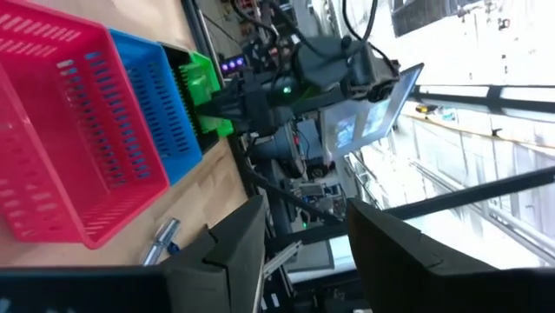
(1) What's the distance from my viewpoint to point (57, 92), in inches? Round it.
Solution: Depth: 10 in.
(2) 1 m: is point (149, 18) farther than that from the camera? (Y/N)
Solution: N
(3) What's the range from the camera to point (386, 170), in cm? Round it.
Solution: The camera is 471 cm from point (386, 170).
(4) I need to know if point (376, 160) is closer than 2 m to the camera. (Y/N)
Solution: N
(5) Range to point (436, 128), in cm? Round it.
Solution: That's 438 cm.
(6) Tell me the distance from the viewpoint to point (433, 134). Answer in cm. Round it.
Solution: 438 cm or so.
